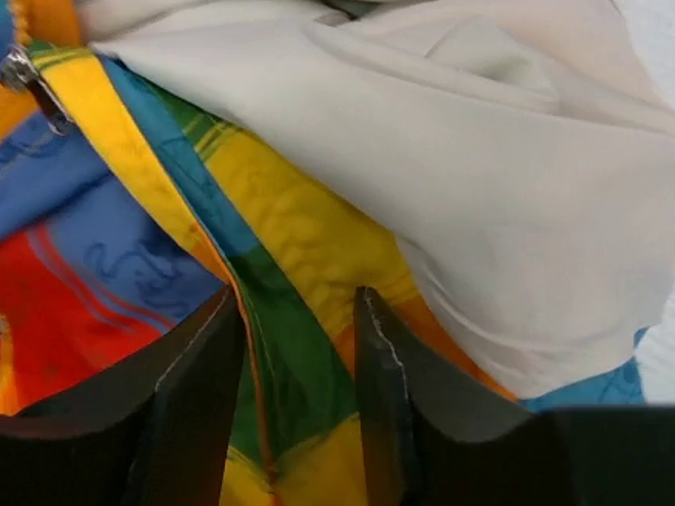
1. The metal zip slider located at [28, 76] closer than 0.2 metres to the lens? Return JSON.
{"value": true}
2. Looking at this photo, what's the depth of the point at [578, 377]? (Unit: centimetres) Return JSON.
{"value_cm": 14.2}
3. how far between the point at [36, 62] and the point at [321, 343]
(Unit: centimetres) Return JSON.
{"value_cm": 9.3}
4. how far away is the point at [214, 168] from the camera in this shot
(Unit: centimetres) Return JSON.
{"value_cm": 13.5}
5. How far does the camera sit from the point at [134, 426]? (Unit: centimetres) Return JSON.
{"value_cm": 6.5}
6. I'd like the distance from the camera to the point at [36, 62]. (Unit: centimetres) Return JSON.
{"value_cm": 13.5}
